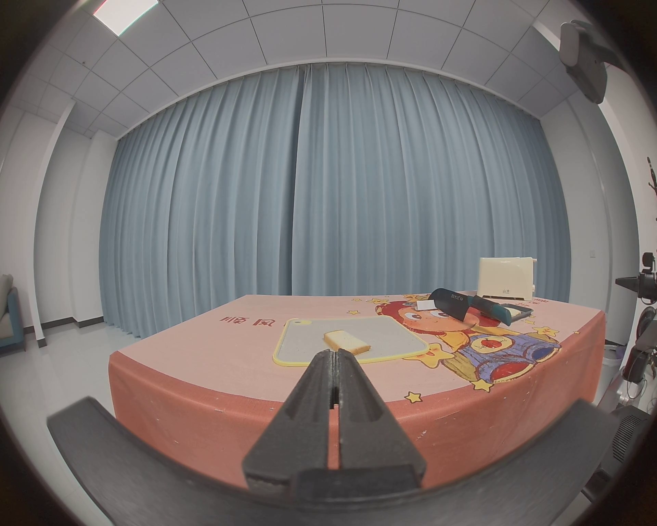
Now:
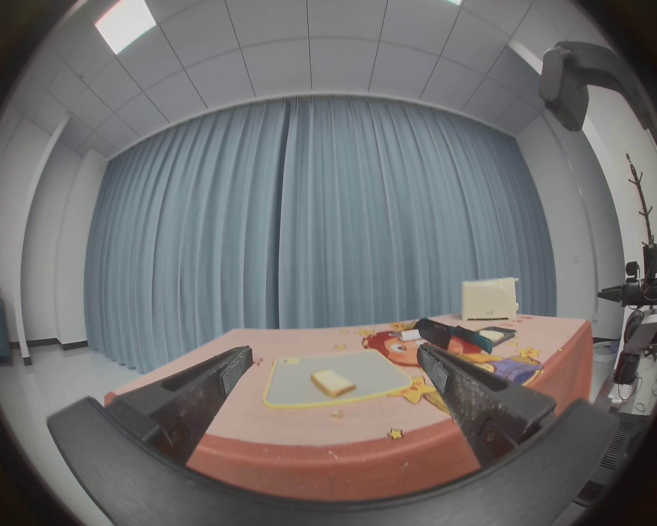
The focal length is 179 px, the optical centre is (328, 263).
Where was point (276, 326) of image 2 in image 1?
[289, 293]
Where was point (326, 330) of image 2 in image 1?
[339, 298]
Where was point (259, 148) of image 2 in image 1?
[272, 117]
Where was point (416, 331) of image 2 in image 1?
[431, 301]
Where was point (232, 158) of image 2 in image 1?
[244, 128]
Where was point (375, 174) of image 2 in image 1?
[393, 144]
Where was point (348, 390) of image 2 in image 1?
[362, 351]
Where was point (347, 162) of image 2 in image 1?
[364, 131]
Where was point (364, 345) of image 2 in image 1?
[378, 312]
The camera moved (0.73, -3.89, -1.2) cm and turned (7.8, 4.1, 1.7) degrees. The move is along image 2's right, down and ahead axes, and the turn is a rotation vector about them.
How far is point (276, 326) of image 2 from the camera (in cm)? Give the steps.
Match in image 1: (289, 293)
Lens distortion: small
Without the rotation = (289, 293) rotated by (-7.8, -4.1, -1.7) degrees = (275, 321)
Disparity in y = 321 - 326 = -5 px, too small to triangulate
Depth ≈ 118.0 cm
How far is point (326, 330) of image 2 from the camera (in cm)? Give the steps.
Match in image 1: (339, 298)
Lens distortion: small
Without the rotation = (339, 298) rotated by (-7.8, -4.1, -1.7) degrees = (328, 324)
Disparity in y = 324 - 330 = -6 px, too small to triangulate
Depth ≈ 68.0 cm
